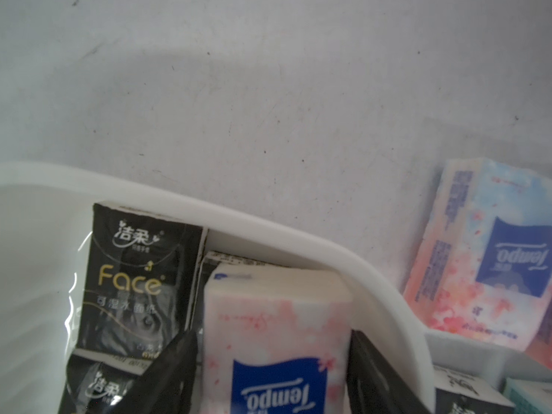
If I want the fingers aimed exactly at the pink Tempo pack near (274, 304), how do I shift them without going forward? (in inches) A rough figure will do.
Right by 0 inches, up by 1 inch.
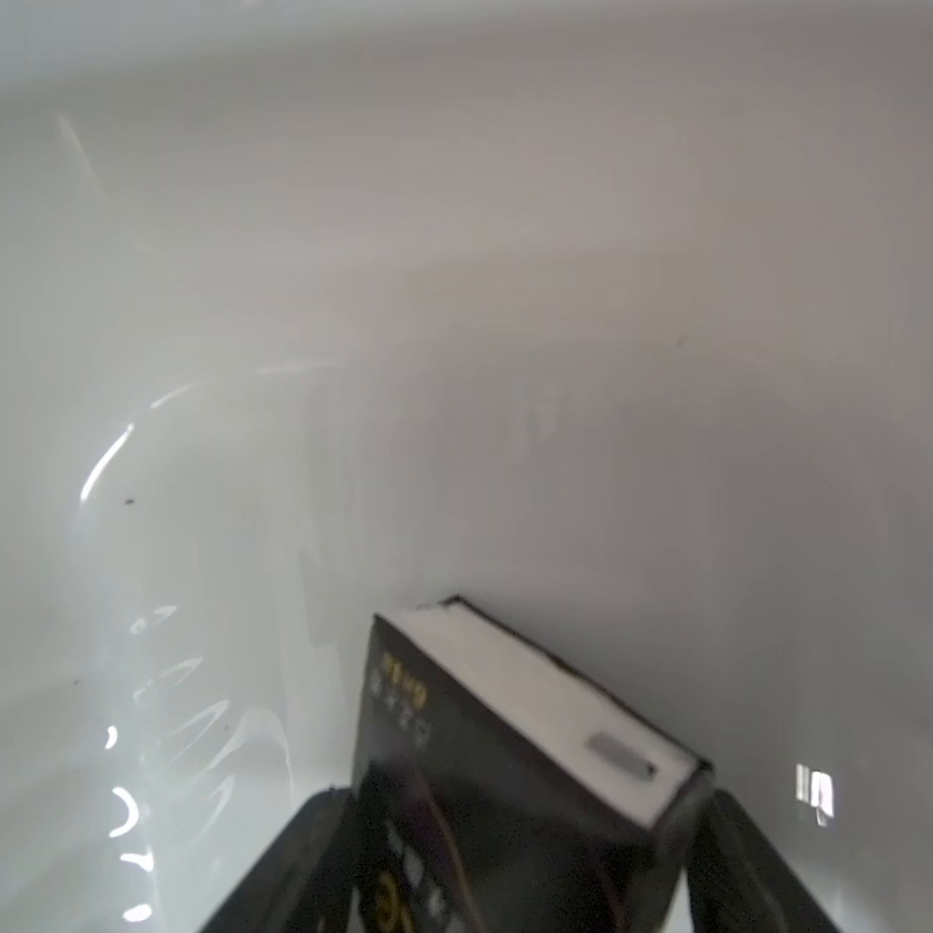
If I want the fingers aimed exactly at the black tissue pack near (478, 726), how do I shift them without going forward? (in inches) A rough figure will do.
Left by 0 inches, up by 1 inch.
